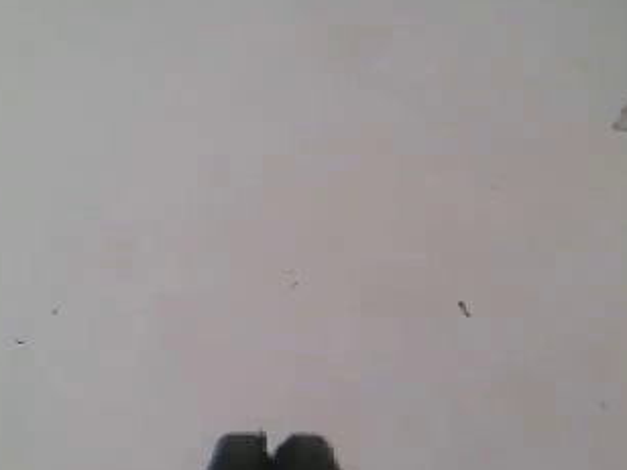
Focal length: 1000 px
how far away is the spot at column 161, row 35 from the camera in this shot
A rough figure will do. 46 centimeters
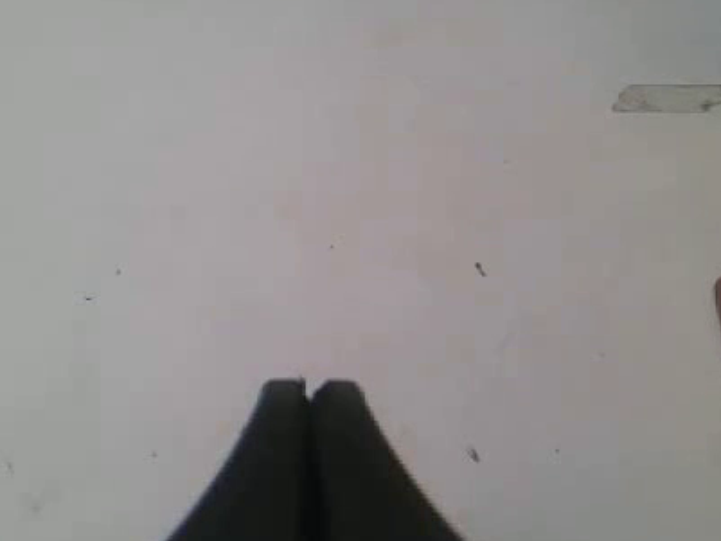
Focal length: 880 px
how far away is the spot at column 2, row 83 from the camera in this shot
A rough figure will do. 42 centimeters
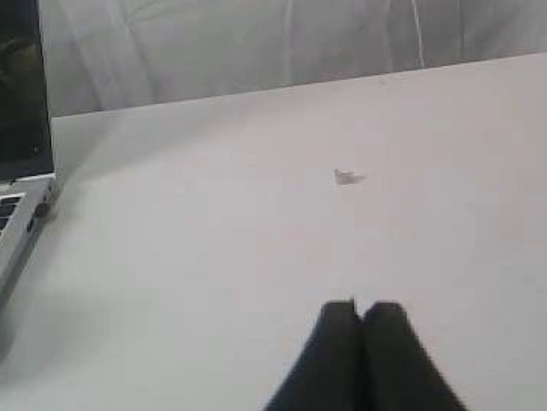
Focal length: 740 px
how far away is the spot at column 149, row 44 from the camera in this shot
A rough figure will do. 85 centimeters
